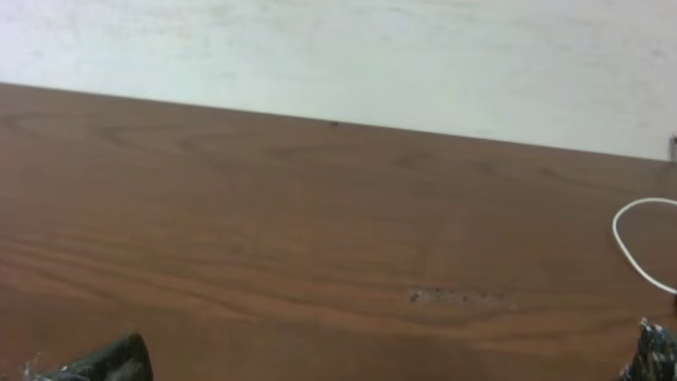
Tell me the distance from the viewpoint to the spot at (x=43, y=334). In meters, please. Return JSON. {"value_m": 0.310}
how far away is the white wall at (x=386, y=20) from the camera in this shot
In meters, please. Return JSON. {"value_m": 0.558}
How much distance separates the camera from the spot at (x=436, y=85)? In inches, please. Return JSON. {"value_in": 23.0}
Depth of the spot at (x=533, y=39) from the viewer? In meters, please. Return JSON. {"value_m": 0.542}
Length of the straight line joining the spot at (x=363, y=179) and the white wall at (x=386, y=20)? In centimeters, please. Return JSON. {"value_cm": 19.4}
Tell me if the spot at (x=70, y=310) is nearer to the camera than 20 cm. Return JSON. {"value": false}
